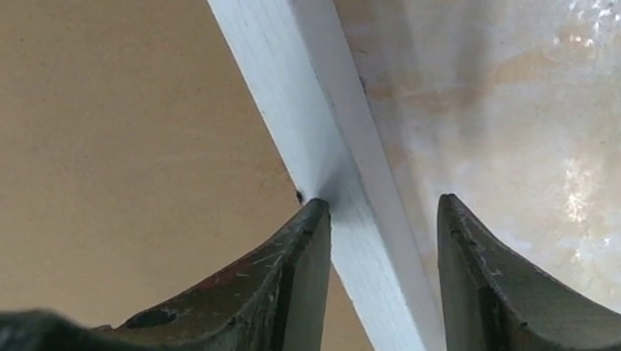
<question>The board @ [14, 72] — depth? Round it. Use a full sentence.</question>
<answer>In this image, the depth of the board @ [14, 72] is roughly 16cm.</answer>
<question>The rail @ [262, 7] — depth? Round it. Use a full sentence.</question>
<answer>In this image, the depth of the rail @ [262, 7] is roughly 12cm.</answer>
<question>The spot at pixel [186, 78] — depth? Round it. Use a full sentence.</question>
<answer>In this image, the depth of the spot at pixel [186, 78] is roughly 15cm.</answer>
<question>The spot at pixel [577, 215] — depth? Round it. Use a full sentence.</question>
<answer>In this image, the depth of the spot at pixel [577, 215] is roughly 17cm.</answer>
<question>The spot at pixel [113, 293] — depth? Round it. Use a full sentence.</question>
<answer>In this image, the depth of the spot at pixel [113, 293] is roughly 21cm.</answer>
<question>The spot at pixel [430, 69] — depth? Round it. Use a full sentence.</question>
<answer>In this image, the depth of the spot at pixel [430, 69] is roughly 15cm.</answer>
<question>Let me check the distance from the board @ [14, 72] to the rail @ [262, 7]. Round it. Use a full sentence.</question>
<answer>The distance of the board @ [14, 72] from the rail @ [262, 7] is about 8cm.</answer>
